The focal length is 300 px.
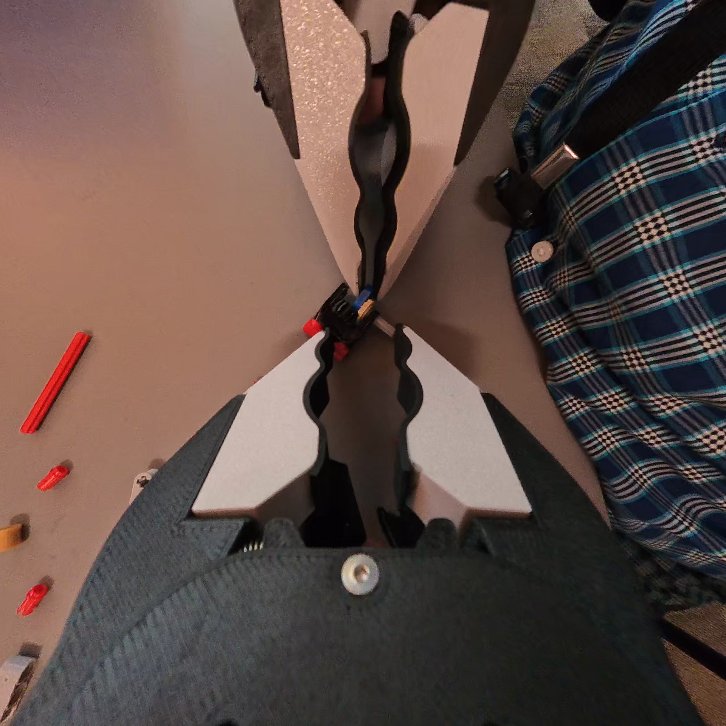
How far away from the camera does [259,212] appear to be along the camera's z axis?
162mm

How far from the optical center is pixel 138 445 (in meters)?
0.139

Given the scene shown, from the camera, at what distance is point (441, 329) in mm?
163

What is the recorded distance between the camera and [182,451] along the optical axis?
0.244ft

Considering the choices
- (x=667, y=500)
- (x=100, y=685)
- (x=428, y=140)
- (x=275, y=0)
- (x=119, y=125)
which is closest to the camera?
(x=100, y=685)

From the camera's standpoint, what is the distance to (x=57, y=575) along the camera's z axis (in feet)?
0.420

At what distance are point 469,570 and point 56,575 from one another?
0.575 ft

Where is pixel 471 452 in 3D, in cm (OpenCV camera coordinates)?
(2.6, 2.2, 7.4)

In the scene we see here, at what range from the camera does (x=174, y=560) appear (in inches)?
2.14

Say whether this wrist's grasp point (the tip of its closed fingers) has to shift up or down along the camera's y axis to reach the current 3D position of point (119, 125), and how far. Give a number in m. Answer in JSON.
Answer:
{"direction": "up", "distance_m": 0.109}

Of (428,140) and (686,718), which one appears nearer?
(686,718)

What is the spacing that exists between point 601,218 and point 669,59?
0.042m

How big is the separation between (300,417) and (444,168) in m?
0.107

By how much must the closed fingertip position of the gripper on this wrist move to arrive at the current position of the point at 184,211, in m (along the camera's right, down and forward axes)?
(-0.092, -0.062, 0.006)

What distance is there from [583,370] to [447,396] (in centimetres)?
8.9

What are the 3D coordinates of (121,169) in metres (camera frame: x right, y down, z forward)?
(-0.124, -0.100, 0.157)

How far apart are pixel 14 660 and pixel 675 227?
28.6 cm

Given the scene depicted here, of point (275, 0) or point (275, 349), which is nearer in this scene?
point (275, 0)

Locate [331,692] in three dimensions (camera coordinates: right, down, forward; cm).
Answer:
(-0.4, 4.1, 3.8)

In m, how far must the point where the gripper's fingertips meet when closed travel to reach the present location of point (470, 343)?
0.059

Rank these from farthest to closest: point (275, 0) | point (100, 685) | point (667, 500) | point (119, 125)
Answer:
point (119, 125), point (667, 500), point (275, 0), point (100, 685)

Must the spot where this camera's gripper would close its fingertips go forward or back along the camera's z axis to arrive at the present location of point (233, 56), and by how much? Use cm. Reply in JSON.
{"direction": "forward", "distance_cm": 2.1}

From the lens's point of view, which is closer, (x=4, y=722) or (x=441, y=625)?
(x=441, y=625)

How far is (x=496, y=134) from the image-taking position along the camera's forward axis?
0.185 metres

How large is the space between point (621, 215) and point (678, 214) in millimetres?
15

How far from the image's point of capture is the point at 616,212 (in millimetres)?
108

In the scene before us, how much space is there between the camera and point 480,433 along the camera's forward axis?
3.12 inches
